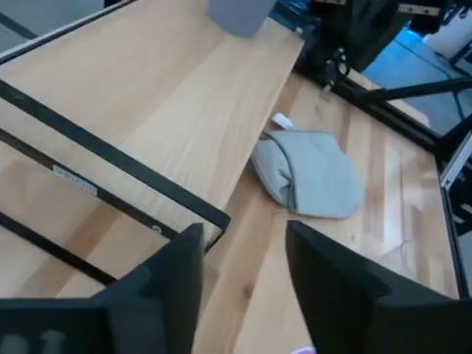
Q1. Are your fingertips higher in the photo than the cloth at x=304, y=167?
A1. no

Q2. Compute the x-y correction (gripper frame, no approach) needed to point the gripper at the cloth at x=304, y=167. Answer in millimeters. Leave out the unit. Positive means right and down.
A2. 126, 92

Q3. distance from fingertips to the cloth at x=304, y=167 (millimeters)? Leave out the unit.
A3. 399

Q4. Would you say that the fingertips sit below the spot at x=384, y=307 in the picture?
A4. no

